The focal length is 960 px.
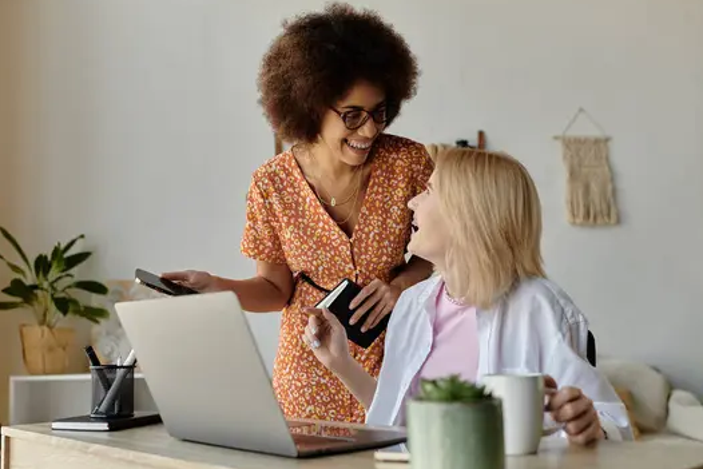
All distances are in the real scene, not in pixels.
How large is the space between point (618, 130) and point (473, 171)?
2.26 meters

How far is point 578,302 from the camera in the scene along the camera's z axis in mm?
3659

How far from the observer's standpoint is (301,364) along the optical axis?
6.88 ft

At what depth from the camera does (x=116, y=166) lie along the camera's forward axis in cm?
393

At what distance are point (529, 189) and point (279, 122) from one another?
0.80 meters

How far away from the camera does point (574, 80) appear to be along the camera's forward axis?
3.69m

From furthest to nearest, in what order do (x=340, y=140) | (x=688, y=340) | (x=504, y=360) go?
(x=688, y=340), (x=340, y=140), (x=504, y=360)

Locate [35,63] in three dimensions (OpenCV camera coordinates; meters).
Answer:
(-1.28, -0.69, 3.88)

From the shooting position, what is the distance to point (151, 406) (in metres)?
3.63

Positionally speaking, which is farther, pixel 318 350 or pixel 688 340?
pixel 688 340

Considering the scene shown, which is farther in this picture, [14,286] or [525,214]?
[14,286]

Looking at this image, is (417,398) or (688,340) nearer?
(417,398)

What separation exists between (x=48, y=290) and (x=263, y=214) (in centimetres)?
177

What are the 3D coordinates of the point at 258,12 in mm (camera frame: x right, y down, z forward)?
(-392, -937, 4057)

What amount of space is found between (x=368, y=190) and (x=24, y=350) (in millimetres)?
2016

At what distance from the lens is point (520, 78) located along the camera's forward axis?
3.76 meters

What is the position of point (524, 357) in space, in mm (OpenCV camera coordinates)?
(258, 183, 1443)

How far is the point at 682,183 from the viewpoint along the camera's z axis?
351cm

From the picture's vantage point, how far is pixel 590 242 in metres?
3.64

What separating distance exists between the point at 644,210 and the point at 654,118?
13.4 inches

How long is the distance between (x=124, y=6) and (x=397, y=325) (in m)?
2.72

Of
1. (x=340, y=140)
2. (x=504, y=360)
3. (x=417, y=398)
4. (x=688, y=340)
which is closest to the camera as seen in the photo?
(x=417, y=398)

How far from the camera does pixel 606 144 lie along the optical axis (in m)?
3.62
